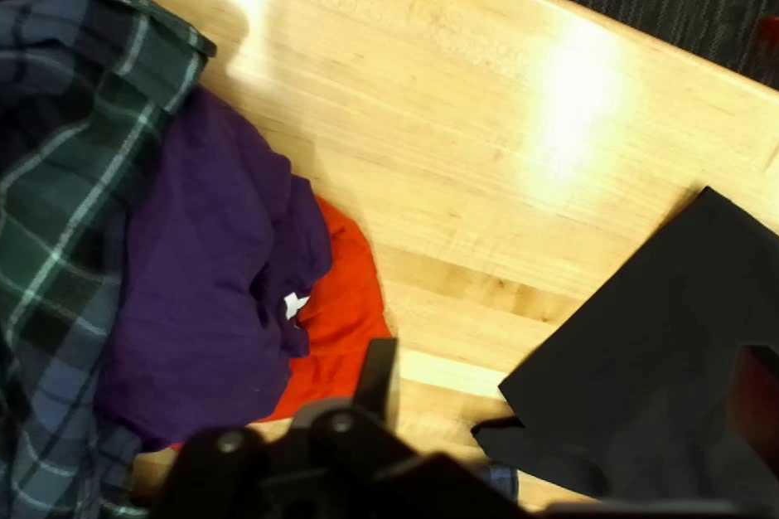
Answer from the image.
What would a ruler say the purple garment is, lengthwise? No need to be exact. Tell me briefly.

8 inches, roughly.

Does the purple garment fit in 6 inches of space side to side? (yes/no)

yes

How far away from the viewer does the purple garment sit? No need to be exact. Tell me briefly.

12 inches from the camera.

